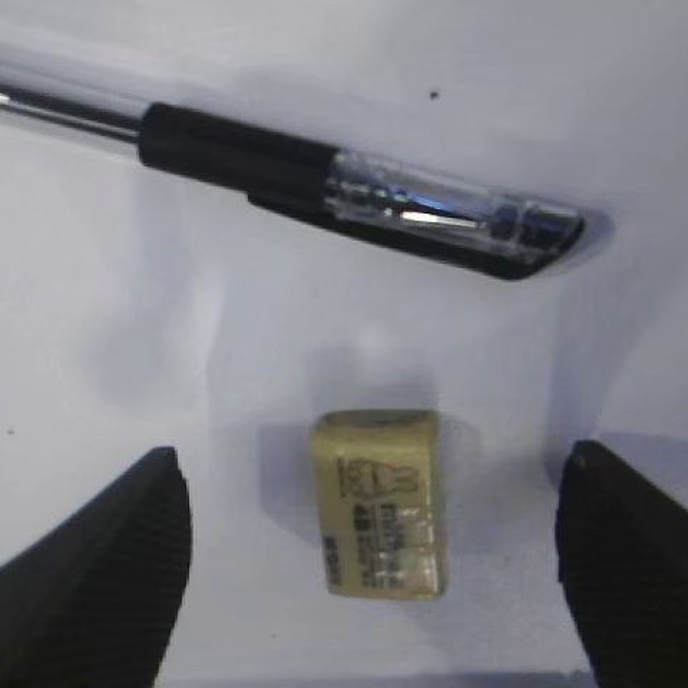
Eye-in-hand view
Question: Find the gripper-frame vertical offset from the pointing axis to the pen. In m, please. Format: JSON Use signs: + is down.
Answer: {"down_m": -0.045}

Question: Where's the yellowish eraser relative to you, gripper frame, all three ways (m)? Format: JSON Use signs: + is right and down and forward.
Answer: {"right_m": 0.002, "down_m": 0.002, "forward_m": -0.003}

